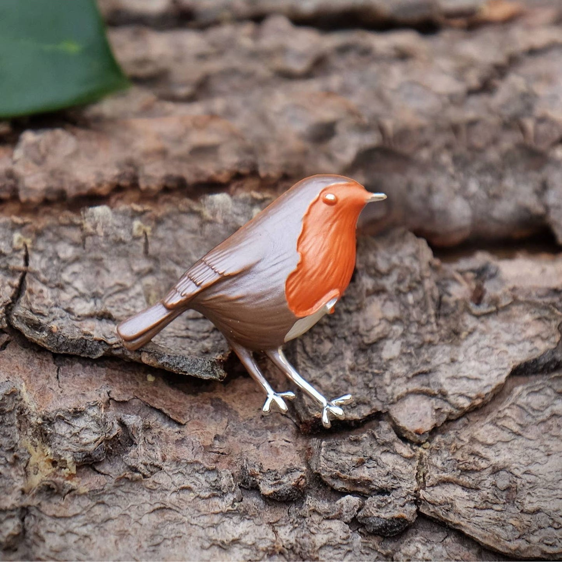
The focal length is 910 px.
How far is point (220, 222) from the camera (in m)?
0.148
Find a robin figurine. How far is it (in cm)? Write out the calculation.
Location: (272, 280)
Endpoints: (128, 348), (366, 190)
Apparent size = √((366 − 128)² + (348 − 190)²) = 286 px
True size ≈ 4.0 cm
Depth = focal length × true size / apparent size = 910 × 4.0 / 286 = 12.7 cm
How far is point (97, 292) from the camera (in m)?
0.139
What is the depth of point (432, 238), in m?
0.154
